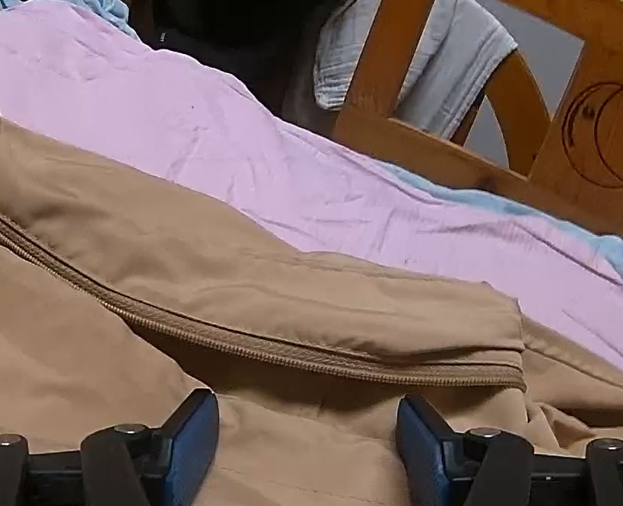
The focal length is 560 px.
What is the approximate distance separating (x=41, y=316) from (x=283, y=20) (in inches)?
29.24

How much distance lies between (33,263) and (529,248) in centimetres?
36.6

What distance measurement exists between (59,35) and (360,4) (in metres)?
0.560

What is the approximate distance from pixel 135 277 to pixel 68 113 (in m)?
0.232

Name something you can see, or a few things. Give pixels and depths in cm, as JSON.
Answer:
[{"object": "zipper", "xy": [225, 338], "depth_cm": 15.1}]

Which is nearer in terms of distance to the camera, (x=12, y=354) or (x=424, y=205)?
(x=12, y=354)

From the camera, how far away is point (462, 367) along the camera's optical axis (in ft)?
0.504

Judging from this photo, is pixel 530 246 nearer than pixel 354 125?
Yes

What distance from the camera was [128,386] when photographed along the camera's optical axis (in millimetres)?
143

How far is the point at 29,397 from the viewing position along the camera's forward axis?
0.436ft

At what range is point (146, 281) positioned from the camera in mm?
162

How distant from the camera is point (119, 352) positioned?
5.84 inches

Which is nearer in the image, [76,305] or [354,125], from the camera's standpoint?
[76,305]

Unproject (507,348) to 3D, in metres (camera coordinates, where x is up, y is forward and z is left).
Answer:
(-0.028, 0.159, -0.058)

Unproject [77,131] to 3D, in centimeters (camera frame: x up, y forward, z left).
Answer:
(7.7, 33.0, 14.6)

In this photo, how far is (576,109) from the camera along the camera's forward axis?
47.9cm

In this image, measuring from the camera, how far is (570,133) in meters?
0.488

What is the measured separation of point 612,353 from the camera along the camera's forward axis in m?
0.332
